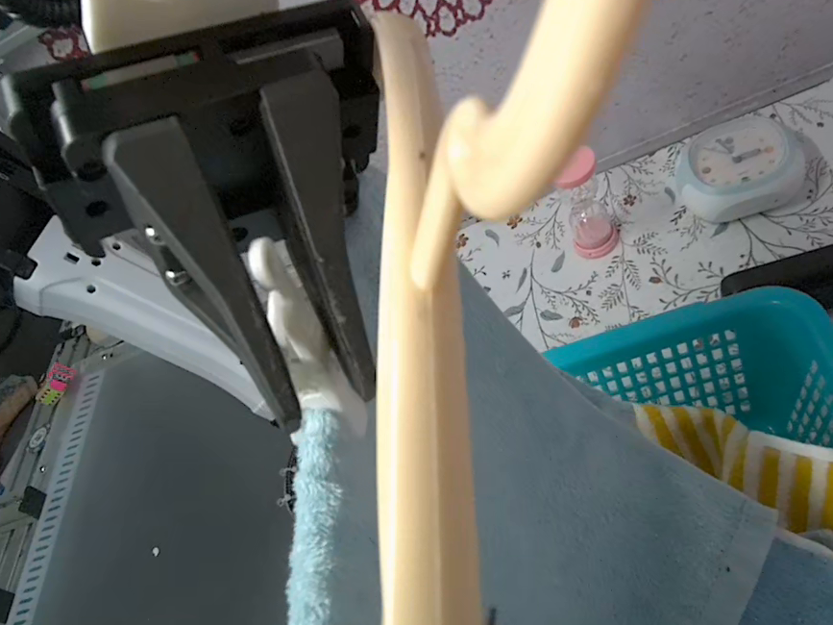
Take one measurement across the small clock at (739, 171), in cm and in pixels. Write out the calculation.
Real span ≈ 9.3 cm
Edge pixels: (724, 123), (754, 214)
Span in the image = √((754 − 724)² + (214 − 123)²) = 96 px
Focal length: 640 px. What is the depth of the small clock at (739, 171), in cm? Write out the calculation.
Depth = focal length × real span / span in the image = 640 × 9.3 / 96 = 62.0 cm
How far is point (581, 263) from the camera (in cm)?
64.0
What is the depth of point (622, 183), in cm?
67.8
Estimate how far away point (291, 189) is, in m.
0.17
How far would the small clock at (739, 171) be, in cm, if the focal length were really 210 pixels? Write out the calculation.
Depth = focal length × real span / span in the image = 210 × 9.3 / 96 = 20.3 cm
